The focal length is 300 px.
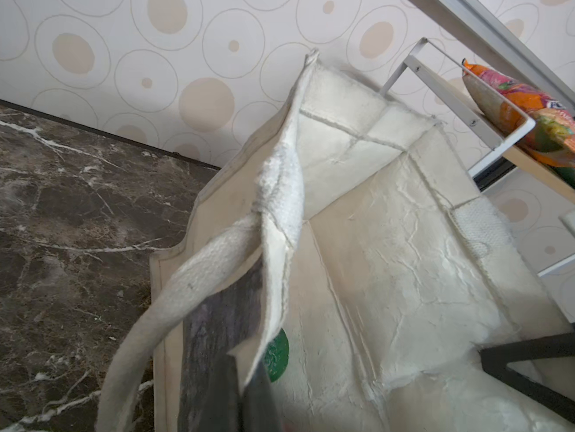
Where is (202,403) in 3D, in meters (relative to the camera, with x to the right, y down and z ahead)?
(-0.021, 0.042, 0.070)

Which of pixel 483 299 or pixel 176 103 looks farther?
pixel 176 103

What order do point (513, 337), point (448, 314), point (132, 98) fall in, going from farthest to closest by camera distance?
point (132, 98)
point (448, 314)
point (513, 337)

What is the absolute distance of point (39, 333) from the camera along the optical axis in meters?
0.27

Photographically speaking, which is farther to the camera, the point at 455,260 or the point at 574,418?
the point at 455,260

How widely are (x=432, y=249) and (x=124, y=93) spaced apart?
0.49m

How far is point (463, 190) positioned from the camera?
0.865ft

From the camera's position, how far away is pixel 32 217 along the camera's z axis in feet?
1.04

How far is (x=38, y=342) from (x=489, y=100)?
20.66 inches

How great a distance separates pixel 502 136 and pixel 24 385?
0.52 meters

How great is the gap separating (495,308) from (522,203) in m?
0.73

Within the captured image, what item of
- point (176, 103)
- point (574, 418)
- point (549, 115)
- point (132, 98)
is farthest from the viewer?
point (176, 103)

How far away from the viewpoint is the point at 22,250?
0.29 meters

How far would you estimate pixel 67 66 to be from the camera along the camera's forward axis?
403mm

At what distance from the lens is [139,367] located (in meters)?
0.09

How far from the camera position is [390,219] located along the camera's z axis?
0.997ft

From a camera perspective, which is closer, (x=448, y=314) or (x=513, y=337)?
(x=513, y=337)

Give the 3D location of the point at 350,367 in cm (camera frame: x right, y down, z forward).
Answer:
(5.9, 14.0, 31.6)

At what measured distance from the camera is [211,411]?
0.227 ft

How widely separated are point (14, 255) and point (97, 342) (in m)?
0.13

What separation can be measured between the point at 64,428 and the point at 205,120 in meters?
0.47

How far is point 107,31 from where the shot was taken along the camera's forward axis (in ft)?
1.28

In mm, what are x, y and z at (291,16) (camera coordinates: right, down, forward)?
(3, -297, 465)
